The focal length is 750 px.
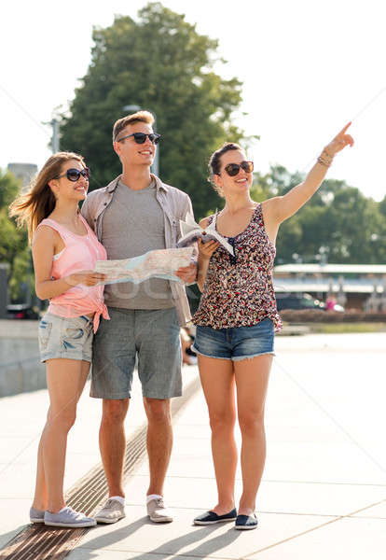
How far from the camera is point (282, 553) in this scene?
11.1 ft

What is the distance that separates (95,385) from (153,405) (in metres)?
0.34

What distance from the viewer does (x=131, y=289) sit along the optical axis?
4.05 meters

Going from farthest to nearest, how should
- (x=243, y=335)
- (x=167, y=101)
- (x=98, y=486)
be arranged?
(x=167, y=101), (x=98, y=486), (x=243, y=335)

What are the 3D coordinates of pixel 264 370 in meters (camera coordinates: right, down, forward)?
(0.37, 0.46, 3.85)

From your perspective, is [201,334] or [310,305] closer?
[201,334]

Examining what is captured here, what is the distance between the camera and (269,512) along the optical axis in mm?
4051

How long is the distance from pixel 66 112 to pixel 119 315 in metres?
26.4

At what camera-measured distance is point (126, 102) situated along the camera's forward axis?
2748 cm

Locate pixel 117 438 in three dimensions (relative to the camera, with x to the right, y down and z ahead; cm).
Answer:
(-41, 86, 405)

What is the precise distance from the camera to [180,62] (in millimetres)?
29594

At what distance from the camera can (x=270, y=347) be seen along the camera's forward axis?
3.87 metres

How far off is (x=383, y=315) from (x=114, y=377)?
3534 centimetres

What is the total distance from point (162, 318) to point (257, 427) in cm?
77

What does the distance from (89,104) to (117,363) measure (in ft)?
83.1

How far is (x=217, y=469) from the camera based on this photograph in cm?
399

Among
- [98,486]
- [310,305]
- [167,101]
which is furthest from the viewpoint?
[310,305]

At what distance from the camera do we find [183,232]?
3.85 m

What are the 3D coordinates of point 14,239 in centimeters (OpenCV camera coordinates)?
(-971, -220, 4053)

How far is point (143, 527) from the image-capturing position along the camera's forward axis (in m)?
3.80

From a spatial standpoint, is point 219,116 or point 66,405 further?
point 219,116

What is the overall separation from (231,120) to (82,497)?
27872 millimetres

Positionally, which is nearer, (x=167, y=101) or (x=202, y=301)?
(x=202, y=301)
